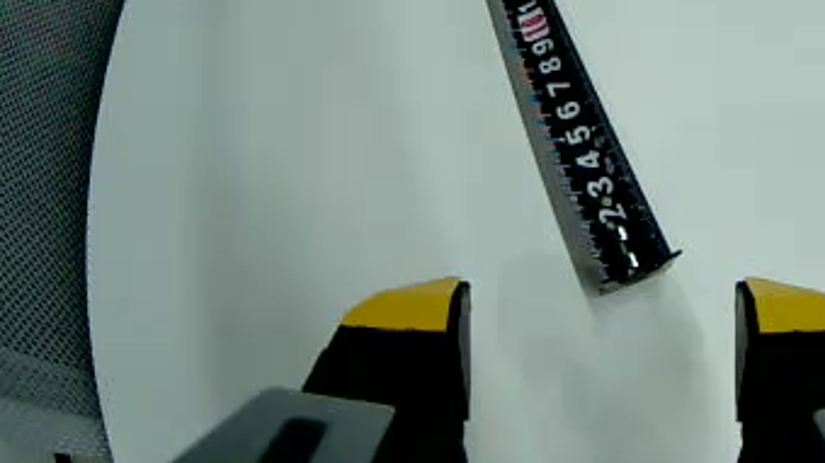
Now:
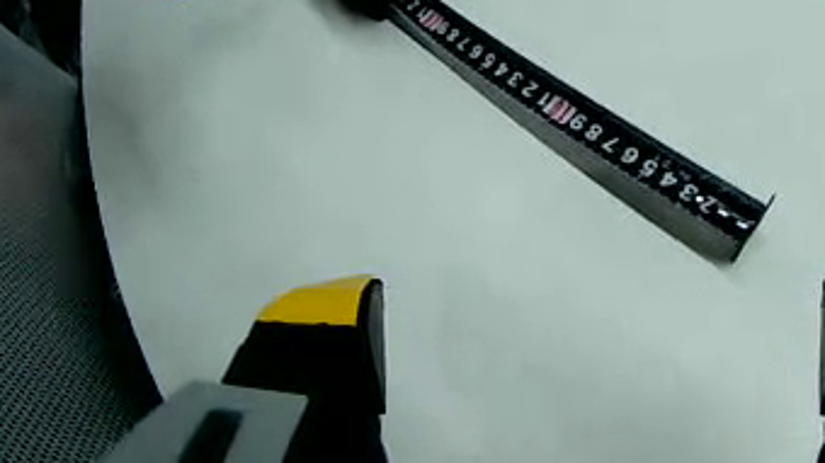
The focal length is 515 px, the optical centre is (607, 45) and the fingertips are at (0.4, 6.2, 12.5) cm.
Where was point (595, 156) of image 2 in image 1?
[532, 93]
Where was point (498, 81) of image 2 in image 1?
out of view
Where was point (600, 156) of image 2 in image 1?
[536, 96]
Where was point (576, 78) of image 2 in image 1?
[570, 1]
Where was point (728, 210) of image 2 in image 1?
[628, 234]
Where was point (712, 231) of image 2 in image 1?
[591, 251]
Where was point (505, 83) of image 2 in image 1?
out of view
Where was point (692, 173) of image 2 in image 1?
[618, 168]
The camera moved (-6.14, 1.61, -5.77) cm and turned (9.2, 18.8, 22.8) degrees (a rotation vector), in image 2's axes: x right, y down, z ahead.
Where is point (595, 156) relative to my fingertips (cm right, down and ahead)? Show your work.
In image 1: (532, 93)
Lens distortion: small
Without the rotation = (532, 93) rotated by (-9.2, -18.8, -22.8) degrees = (389, 252)
Parallax in x = 389 − 595 = -206 px
Pixels from centre = 389 − 607 = -218 px
Depth = (focal length × move right − pixels from centre × move ahead) / parallax = (515 × (-6.14) − (-218) × (-5.77)) / (-206) = (-3162.1 − 1257.86) / (-206) = -4419.96 / (-206) = 21.5 cm
Right of the camera = (x − centre x) × depth / focal length = (595 − 607) × 21.5 / 515 = -0.5 cm
Down from the camera = (y − centre y) × depth / focal length = (156 − 45) × 21.5 / 515 = 4.6 cm
Offset = (right, down, depth) − fingertips = (-0.5, 4.6, 21.5) − (0.4, 6.2, 12.5) = (-0.9, -1.6, 9.0) cm
Is that point where the fingertips would close? no
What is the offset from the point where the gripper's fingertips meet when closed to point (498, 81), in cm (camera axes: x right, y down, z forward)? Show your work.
In image 1: out of view, so can't triangulate
Estimated depth ≈ 24.6 cm
Right of the camera = (x − centre x) × depth / focal length = (498 − 607) × 24.6 / 515 = -5.2 cm
Down from the camera = (y − centre y) × depth / focal length = (81 − 45) × 24.6 / 515 = 1.7 cm
Offset = (right, down, depth) − fingertips = (-5.2, 1.7, 24.6) − (0.4, 6.2, 12.5) = (-5.6, -4.5, 12.1) cm
Is that point where the fingertips would close? no
